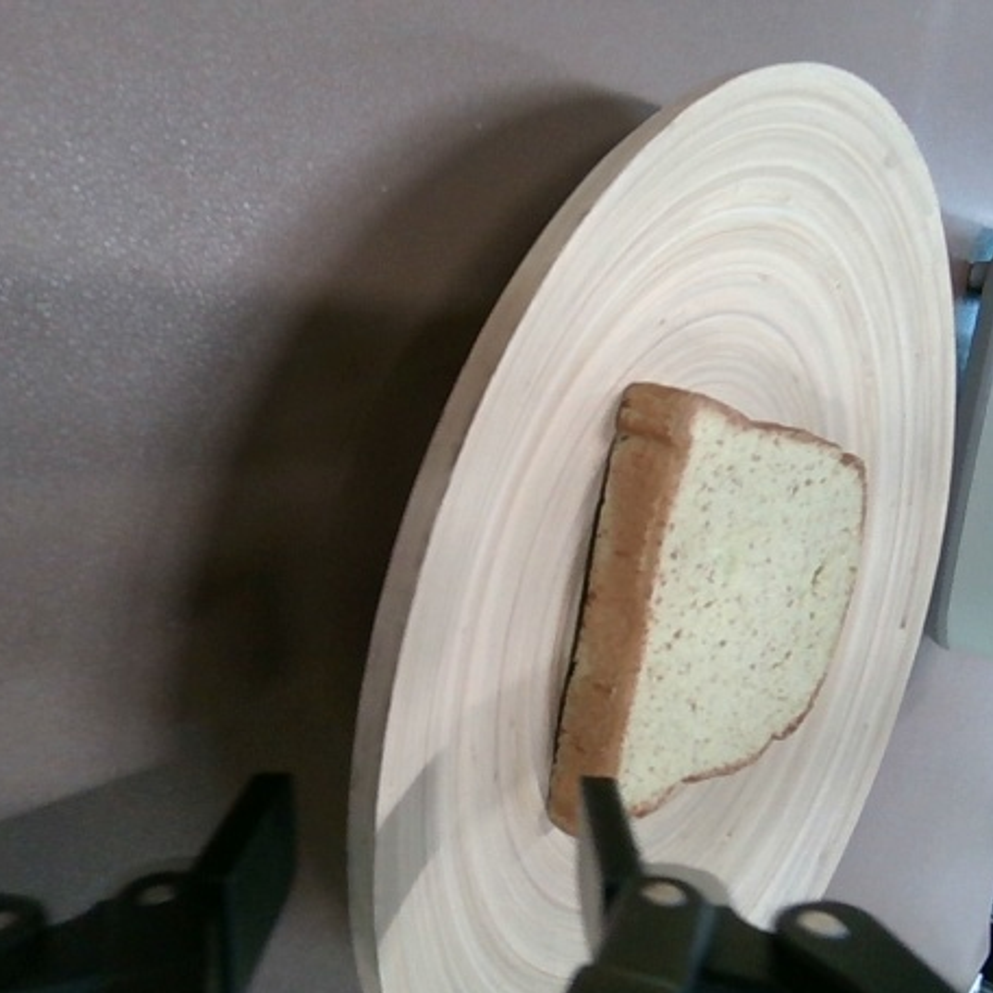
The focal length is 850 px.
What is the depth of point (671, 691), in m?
0.224
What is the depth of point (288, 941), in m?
0.180
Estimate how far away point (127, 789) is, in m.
0.145
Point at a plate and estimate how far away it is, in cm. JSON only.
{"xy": [748, 255], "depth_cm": 22.5}
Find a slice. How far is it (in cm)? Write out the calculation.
Position in the image: (728, 532)
Opposite edges: (682, 783), (750, 421)
Size in the image = sqrt((750 - 682)^2 + (783 - 421)^2) = 368 px
Real size ≈ 10.5 cm
Distance = focal length * real size / size in the image = 850 * 10.5 / 368 = 24.3 cm
